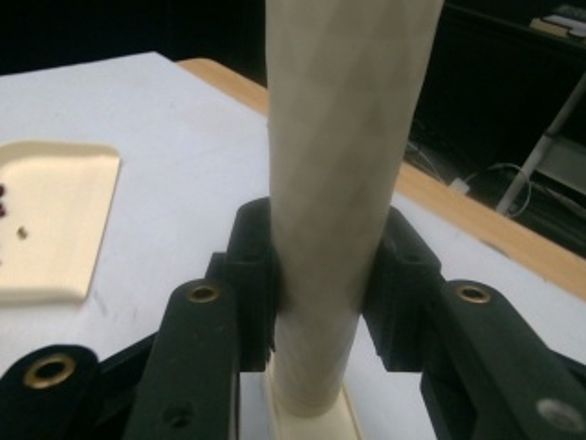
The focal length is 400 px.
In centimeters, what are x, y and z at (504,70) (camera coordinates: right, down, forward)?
(79.5, -56.2, 150.8)

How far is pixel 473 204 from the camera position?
454 millimetres

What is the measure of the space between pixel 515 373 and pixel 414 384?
219mm

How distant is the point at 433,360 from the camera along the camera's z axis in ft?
0.246

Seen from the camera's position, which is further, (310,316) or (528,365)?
(310,316)

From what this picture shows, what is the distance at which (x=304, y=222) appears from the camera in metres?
0.075

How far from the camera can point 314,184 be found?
69mm

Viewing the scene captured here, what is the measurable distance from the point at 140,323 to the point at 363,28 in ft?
0.800

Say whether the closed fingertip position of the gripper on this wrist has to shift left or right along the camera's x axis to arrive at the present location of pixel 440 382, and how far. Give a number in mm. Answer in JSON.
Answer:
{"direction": "right", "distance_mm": 21}

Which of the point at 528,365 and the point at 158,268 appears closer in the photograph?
the point at 528,365

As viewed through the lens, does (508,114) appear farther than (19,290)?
Yes

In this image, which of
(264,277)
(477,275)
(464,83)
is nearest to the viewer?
(264,277)

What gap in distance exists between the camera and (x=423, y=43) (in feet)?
0.186

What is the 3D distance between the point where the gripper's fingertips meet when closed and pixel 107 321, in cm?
19.2

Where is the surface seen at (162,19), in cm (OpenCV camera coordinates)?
(-41.6, -63.7, 124.6)

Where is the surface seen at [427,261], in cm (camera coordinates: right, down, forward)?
(2.6, 0.8, 7.7)

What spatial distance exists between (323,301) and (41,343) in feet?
0.715

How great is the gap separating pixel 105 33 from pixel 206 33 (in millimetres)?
393

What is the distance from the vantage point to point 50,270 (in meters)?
0.270

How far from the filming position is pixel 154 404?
4.8 centimetres

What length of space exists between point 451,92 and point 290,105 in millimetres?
1901

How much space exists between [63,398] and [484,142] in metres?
1.840

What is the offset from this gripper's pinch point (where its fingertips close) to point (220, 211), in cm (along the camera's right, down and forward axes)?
(-6.9, -1.4, 23.5)

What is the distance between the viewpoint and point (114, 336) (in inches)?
9.48

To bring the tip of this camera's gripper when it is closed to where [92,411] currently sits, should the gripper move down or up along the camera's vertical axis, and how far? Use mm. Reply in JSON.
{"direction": "down", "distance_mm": 21}

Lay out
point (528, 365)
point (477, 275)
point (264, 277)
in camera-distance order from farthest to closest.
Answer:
point (477, 275) > point (264, 277) > point (528, 365)

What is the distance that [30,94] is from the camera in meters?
0.449
